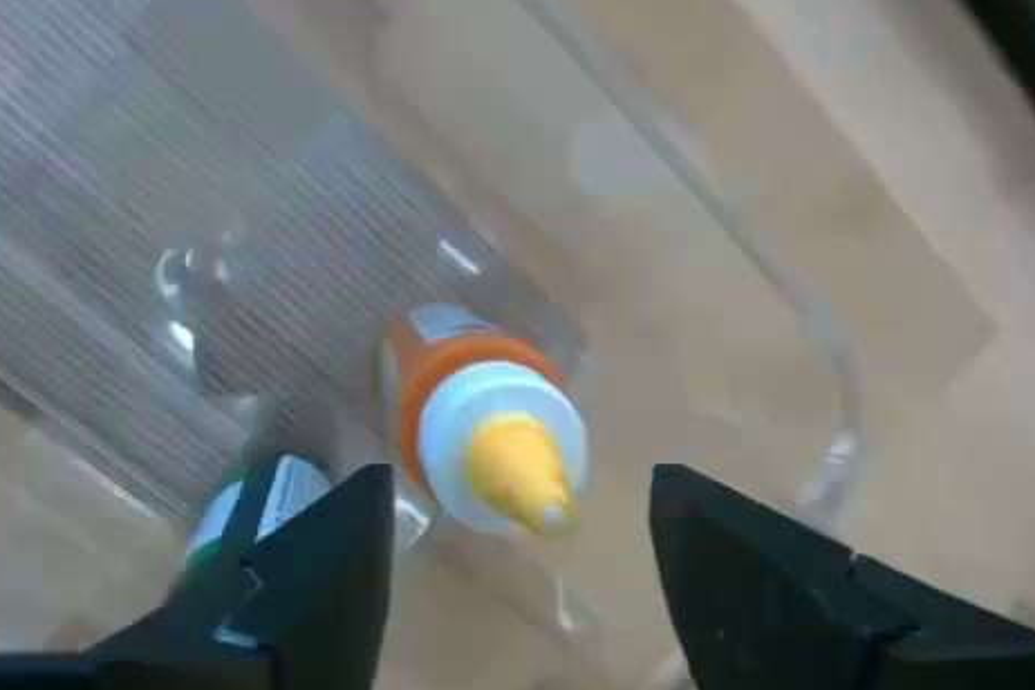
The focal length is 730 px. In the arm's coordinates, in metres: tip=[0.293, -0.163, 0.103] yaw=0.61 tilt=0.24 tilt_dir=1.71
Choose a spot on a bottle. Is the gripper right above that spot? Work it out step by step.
Bottle: at (485, 420)
Where the gripper would land: (511, 465)
Offset right in the picture: about -0.003 m
Offset up in the picture: about 0.007 m
Picture right, in the arm's axes = (cos(yaw), sin(yaw)) = (cos(0.61), sin(0.61)) = (0.820, 0.573)
Picture up, in the arm's axes = (-sin(yaw), cos(yaw)) = (-0.573, 0.820)
Move = offset right * picture right + offset up * picture up = -0.003 * (0.820, 0.573) + 0.007 * (-0.573, 0.820) = (-0.006, 0.004) m
Target = tip + move = (0.293, -0.163) + (-0.006, 0.004) = (0.287, -0.159) m
Length of the move = sqrt((-0.006)^2 + 0.004^2) = 0.007 m
Lined up (within 0.02 m)? 0.007 < 0.02, so yes
